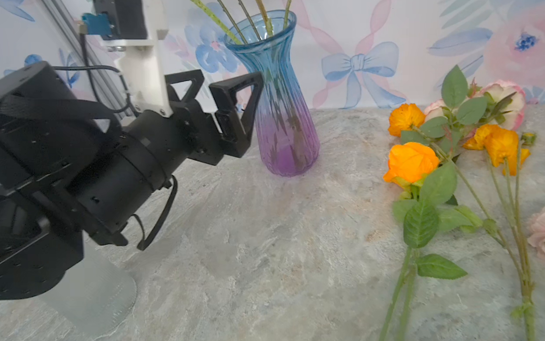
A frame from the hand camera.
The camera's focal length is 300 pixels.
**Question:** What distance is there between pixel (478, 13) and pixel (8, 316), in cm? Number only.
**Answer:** 86.3

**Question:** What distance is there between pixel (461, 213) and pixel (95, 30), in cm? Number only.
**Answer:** 39.4

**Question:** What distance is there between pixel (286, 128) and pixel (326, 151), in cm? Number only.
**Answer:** 10.8

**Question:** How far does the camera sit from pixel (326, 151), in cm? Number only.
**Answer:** 54.4

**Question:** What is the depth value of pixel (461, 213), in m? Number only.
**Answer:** 0.338

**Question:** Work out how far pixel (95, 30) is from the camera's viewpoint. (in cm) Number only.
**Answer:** 23.1

